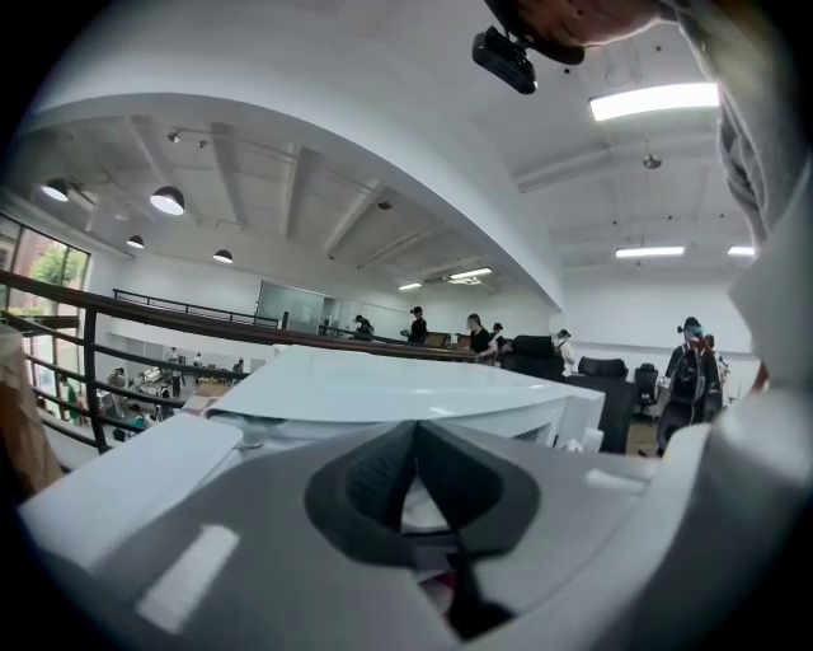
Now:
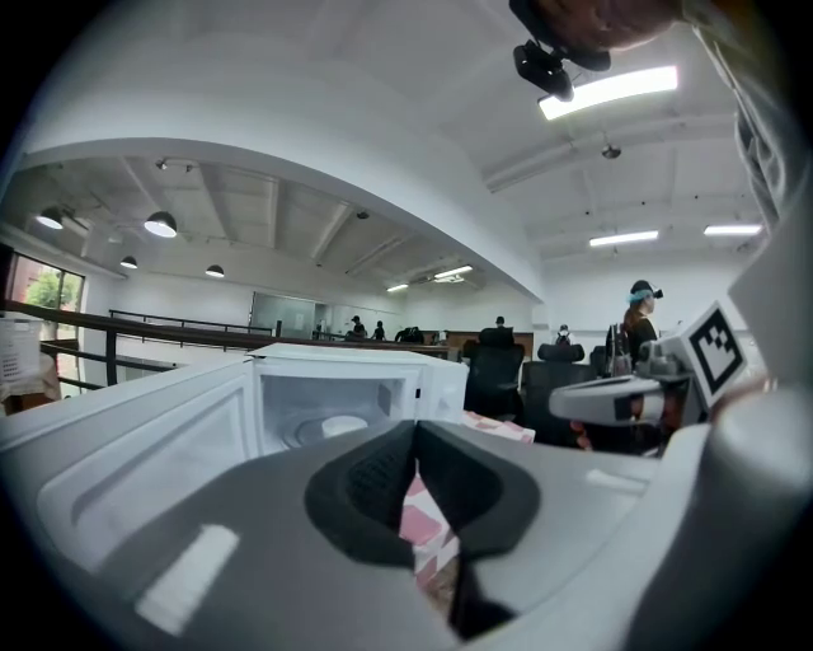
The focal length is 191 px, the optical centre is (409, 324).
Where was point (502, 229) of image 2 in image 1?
[530, 231]
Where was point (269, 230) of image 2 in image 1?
[282, 218]
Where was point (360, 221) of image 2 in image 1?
[380, 212]
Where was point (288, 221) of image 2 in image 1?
[303, 210]
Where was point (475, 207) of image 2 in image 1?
[506, 205]
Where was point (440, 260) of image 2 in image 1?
[457, 260]
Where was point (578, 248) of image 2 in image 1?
[601, 258]
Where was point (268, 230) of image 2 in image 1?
[281, 218]
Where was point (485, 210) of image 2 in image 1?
[515, 210]
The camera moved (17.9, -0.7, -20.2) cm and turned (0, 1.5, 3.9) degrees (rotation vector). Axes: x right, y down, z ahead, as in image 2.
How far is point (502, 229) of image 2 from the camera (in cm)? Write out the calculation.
Match in image 1: (530, 231)
Lens distortion: too large to triangulate
Depth ~ 272.5 cm
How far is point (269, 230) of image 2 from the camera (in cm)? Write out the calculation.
Match in image 1: (282, 218)
Lens distortion: too large to triangulate
Depth ~ 402.2 cm
